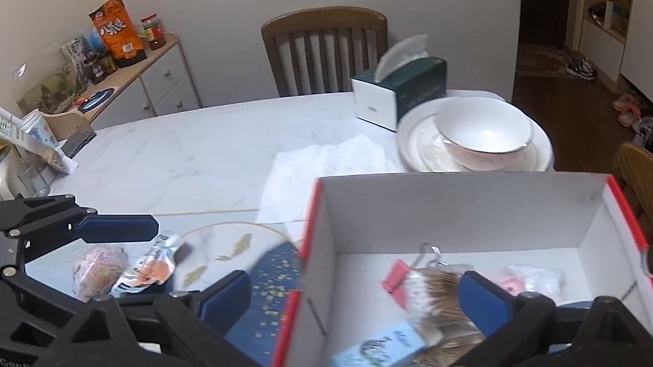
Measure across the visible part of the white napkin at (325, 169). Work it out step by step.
Physical size ≈ 18.4 cm
Endpoints: (261, 201), (377, 144)
Size in the image = √((377 - 261)² + (201 - 144)²) = 129 px
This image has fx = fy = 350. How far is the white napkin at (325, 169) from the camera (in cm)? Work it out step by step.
Distance = focal length · physical size / size in the image = 350 · 18.4 / 129 = 49.9 cm
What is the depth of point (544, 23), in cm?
244.0
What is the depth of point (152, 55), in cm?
104.7
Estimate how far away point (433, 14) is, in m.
1.10
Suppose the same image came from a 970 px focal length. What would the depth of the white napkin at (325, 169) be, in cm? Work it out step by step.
Distance = focal length · physical size / size in the image = 970 · 18.4 / 129 = 138.4 cm
